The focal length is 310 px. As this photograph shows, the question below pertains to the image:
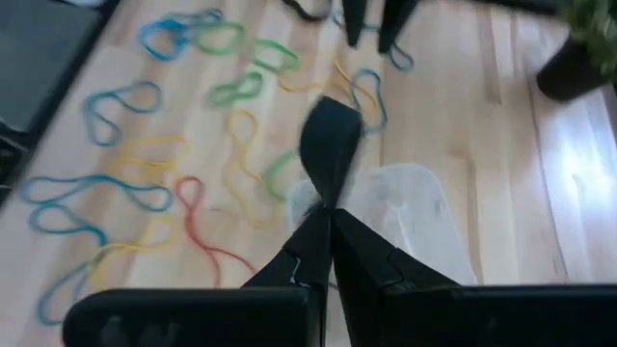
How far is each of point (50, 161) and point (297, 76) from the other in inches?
11.55

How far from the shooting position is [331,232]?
0.090 m

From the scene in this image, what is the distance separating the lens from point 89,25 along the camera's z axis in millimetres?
403

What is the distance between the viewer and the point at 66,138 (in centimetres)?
34.1

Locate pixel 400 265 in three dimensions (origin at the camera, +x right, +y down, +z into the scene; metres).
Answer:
(0.020, 0.020, 0.067)

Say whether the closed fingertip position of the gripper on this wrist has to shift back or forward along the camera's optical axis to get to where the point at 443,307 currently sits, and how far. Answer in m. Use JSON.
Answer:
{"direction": "back", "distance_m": 0.068}

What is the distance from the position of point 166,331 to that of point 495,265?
386 millimetres

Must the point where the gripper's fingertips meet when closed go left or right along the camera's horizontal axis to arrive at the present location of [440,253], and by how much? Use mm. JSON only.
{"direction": "right", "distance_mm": 134}

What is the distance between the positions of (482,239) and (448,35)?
30.9cm

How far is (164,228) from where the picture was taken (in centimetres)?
31.6

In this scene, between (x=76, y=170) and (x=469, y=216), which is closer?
(x=76, y=170)

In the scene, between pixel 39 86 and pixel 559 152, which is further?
pixel 559 152

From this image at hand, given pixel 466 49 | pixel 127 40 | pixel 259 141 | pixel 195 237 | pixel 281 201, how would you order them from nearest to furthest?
pixel 195 237 → pixel 281 201 → pixel 259 141 → pixel 127 40 → pixel 466 49

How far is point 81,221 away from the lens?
0.309 meters

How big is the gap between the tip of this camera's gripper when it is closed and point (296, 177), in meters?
0.247

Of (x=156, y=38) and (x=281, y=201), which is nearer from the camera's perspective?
(x=281, y=201)

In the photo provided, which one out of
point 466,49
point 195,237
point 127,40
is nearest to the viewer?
point 195,237

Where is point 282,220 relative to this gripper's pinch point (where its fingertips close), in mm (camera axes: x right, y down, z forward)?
(-36, 33, 225)

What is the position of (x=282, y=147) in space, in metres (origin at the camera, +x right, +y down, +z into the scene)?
(-0.028, -0.027, 0.367)

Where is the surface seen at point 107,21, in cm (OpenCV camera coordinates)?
(-26.2, -19.7, 40.9)

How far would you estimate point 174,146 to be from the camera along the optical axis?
352mm

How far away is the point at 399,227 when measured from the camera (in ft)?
1.125

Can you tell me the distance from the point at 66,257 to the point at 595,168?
621 mm

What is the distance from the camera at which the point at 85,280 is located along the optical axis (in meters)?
0.289

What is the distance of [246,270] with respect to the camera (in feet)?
1.018

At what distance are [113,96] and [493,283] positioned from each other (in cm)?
47.6

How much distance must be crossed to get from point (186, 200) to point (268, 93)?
164 millimetres
